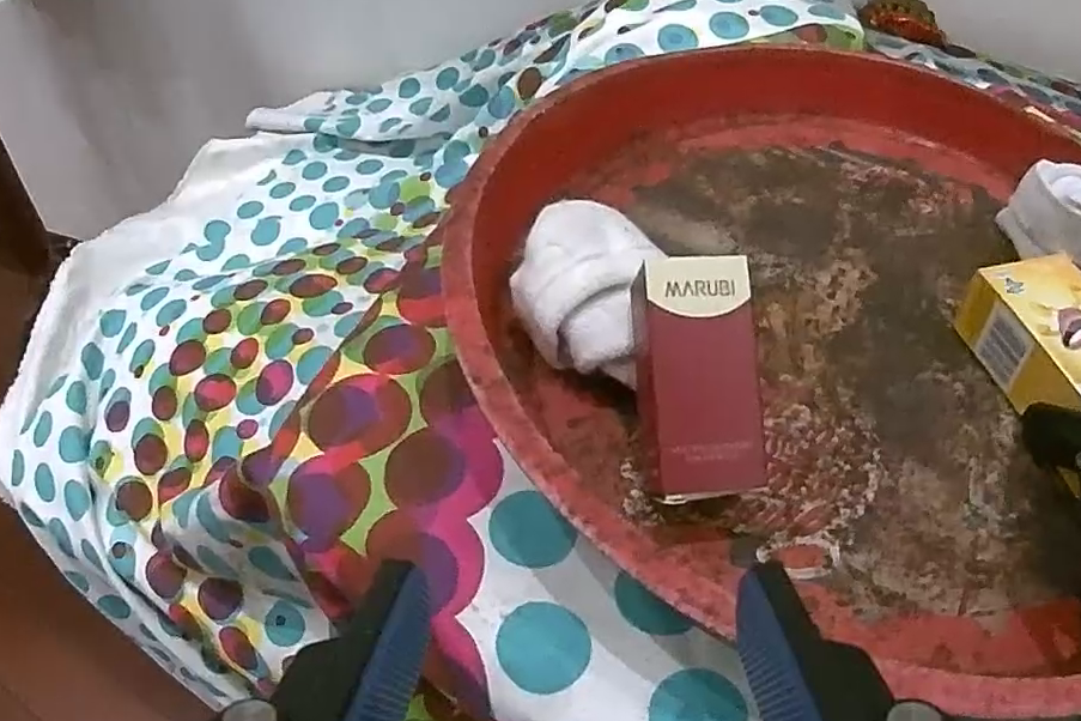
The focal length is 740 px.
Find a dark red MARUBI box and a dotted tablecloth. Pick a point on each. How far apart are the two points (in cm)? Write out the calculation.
Dark red MARUBI box: at (702, 392), depth ≈ 18.1 cm
Dotted tablecloth: at (259, 392), depth ≈ 36.4 cm
Difference across the image ≈ 20.0 cm
Depth difference = 36.4 − 18.1 = 18.3 cm
Total distance = √(difference across the image² + depth difference²) = √(20.0² + 18.3²) = 27.1 cm
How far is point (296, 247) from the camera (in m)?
0.472
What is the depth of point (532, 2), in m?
0.559
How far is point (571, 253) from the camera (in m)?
0.224
